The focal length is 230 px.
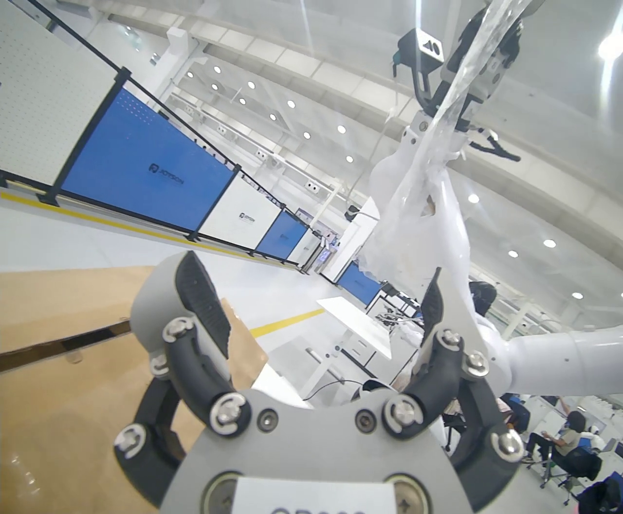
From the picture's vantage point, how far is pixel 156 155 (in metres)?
2.101

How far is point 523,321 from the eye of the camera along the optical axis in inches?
247.78

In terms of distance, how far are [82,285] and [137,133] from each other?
236.3cm

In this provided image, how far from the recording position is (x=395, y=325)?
1.711m

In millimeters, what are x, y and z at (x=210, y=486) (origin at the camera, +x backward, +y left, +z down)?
(-48, 24, 51)

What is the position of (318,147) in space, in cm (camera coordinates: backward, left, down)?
(-718.2, -0.6, -342.0)

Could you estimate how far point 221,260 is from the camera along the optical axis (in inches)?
124.39

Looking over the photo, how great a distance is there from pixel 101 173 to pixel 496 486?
270.7cm

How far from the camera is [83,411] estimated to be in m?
0.128

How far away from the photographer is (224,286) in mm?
2534

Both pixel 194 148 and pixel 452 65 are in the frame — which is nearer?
pixel 452 65

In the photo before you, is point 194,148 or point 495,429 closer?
point 495,429

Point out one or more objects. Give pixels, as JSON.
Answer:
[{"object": "box", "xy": [47, 437]}, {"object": "clear strip", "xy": [428, 219]}]

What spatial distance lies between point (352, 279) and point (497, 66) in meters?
6.949

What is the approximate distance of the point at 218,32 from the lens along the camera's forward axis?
18.235ft

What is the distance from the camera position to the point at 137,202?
223.8cm

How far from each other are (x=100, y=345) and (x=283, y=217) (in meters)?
4.353

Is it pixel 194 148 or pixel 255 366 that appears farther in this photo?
pixel 194 148
